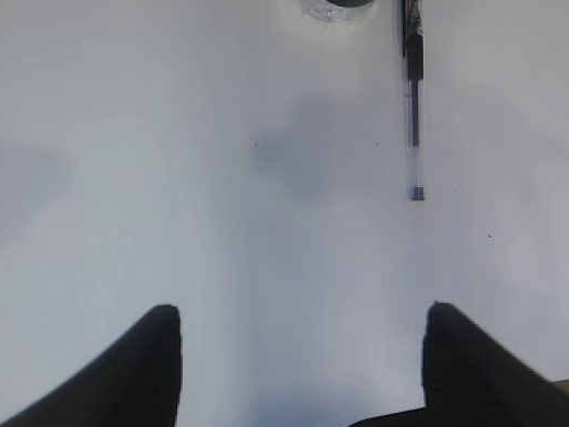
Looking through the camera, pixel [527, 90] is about 39 centimetres away.
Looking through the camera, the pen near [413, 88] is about 37 centimetres away.
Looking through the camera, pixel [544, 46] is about 39 centimetres away.
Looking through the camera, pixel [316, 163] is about 35 centimetres away.
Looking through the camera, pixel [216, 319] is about 33 centimetres away.
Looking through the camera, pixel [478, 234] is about 37 centimetres away.
